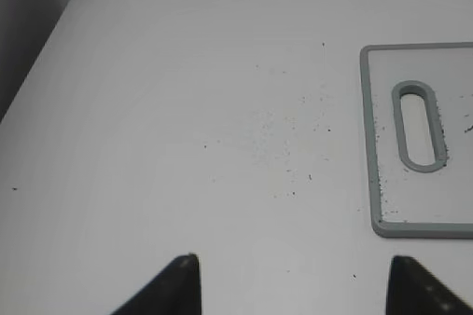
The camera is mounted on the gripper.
Query: In which lateral direction, left or right, does the board @ 374,145 sit relative to the gripper?
A. right
B. left
Result: A. right
Query: Would the gripper still be short of the board @ 374,145 after advancing 43 cm in the direction it points?
A. Yes
B. No
Result: B. No
